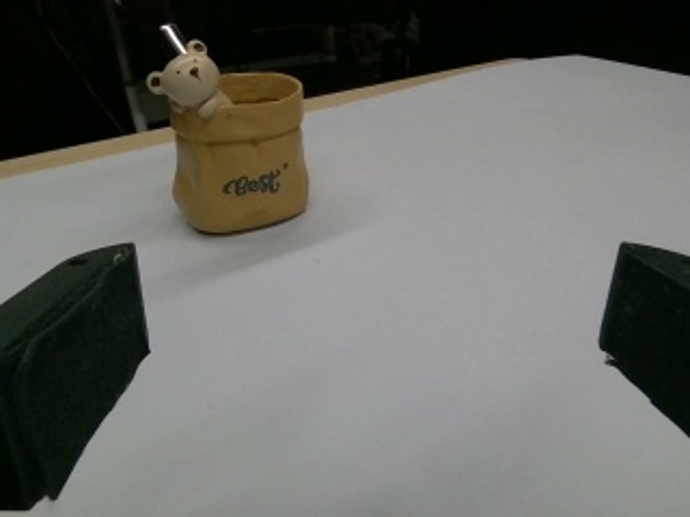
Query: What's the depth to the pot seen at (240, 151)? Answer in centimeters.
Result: 25.5 cm
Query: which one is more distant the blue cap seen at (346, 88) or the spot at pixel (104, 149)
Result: not in the image
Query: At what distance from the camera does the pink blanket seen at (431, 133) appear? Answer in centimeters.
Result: not found
